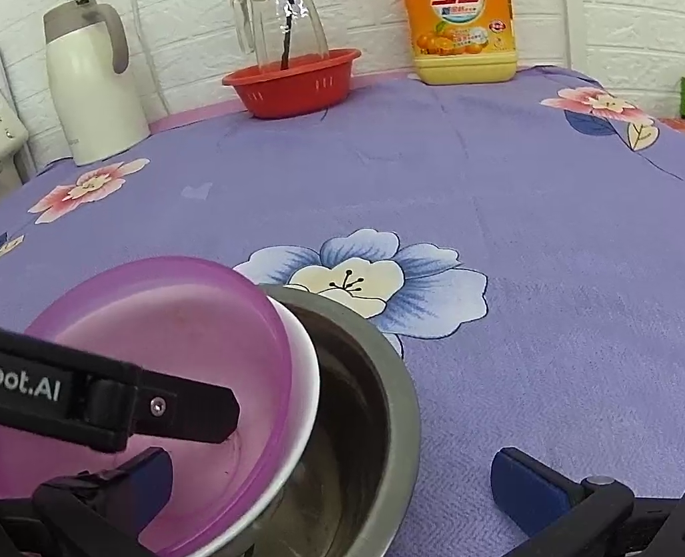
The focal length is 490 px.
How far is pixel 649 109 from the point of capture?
709 millimetres

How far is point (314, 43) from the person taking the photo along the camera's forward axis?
58.5 centimetres

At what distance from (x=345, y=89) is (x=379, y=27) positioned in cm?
16.0

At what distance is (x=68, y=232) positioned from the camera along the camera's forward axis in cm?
41.7

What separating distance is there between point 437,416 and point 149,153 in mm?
561

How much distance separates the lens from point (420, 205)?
0.313 m

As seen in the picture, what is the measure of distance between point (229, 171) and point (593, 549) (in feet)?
1.426

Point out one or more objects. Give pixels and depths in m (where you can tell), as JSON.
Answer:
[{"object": "purple bowl", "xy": [183, 329], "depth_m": 0.153}, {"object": "steel bowl", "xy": [373, 429]}, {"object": "white bowl", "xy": [297, 429]}, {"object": "counter", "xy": [600, 310], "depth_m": 0.200}]

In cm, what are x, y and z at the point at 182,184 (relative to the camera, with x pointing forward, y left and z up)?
(44.9, 15.0, 9.1)

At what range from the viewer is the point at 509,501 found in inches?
4.79

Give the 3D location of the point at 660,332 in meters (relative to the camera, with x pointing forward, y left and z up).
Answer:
(0.181, -0.136, -0.020)

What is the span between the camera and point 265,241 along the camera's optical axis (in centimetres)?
31.0

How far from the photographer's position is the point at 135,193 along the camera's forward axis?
462 millimetres

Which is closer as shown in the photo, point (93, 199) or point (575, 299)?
point (575, 299)

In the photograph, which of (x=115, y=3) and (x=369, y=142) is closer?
(x=369, y=142)

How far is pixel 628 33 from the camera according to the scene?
2.112ft

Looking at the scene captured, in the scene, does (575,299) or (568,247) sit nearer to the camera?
(575,299)

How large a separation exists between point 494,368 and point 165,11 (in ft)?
2.456
